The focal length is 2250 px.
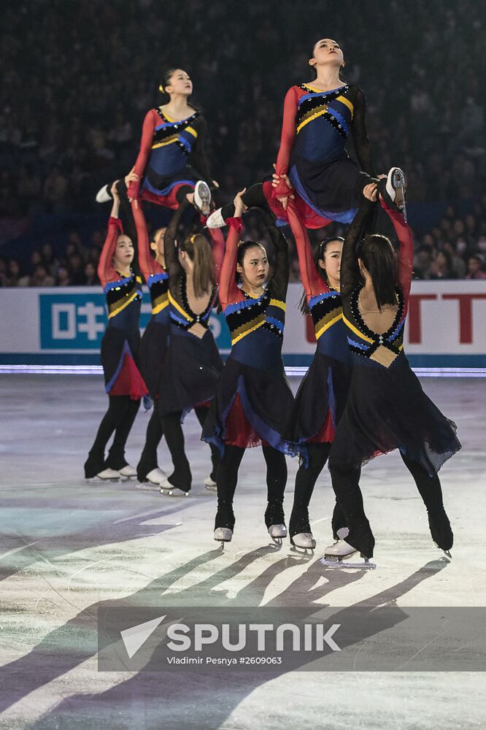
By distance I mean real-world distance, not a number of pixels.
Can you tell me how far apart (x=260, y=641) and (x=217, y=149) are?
25.8 metres

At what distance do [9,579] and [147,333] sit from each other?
4.34 m

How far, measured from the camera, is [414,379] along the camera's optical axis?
9094 millimetres

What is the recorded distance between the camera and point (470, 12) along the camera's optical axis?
32.1 metres

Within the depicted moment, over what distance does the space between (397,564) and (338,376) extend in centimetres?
95

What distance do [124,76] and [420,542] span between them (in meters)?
26.0

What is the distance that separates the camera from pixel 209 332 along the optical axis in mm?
12570

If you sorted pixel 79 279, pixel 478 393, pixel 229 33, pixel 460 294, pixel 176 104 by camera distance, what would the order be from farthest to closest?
pixel 229 33, pixel 79 279, pixel 460 294, pixel 478 393, pixel 176 104

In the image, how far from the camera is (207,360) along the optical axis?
12398mm

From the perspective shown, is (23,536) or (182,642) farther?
(23,536)

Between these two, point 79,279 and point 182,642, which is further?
point 79,279

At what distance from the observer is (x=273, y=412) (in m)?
9.95

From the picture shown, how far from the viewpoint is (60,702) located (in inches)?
243

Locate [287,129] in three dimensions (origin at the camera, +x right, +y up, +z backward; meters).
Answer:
(0.20, 1.07, -10.23)

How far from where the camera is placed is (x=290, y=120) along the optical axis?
33.5ft

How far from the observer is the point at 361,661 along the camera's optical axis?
677 centimetres

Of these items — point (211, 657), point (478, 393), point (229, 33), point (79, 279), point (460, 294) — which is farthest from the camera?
point (229, 33)

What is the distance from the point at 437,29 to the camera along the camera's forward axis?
3216 centimetres

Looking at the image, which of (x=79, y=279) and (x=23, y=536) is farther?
(x=79, y=279)

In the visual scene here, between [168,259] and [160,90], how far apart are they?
5.87 feet

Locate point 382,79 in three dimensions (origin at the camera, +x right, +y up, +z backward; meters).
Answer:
(1.98, 4.07, -32.12)

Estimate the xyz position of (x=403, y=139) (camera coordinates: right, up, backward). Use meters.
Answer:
(2.18, 3.07, -30.66)

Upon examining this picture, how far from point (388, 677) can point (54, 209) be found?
27101 millimetres
